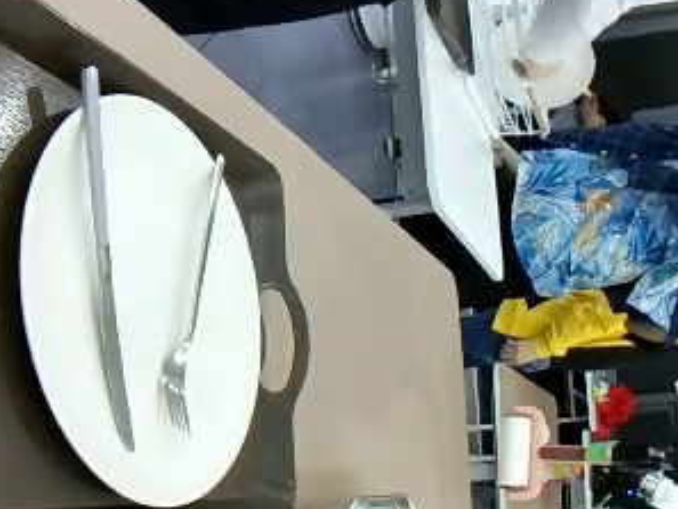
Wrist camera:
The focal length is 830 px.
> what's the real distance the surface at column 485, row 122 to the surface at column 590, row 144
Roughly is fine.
around 423 millimetres
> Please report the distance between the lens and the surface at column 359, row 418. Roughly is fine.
around 853 millimetres
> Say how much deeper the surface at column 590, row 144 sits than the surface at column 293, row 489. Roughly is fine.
around 1438 millimetres
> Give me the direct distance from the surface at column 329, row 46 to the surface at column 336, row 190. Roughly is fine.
around 2167 millimetres
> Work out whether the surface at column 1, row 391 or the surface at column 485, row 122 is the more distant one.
the surface at column 485, row 122
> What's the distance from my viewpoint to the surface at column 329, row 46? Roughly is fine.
around 2947 millimetres
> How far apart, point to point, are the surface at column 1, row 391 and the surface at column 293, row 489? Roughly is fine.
around 300 millimetres
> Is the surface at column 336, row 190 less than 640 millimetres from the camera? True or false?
false
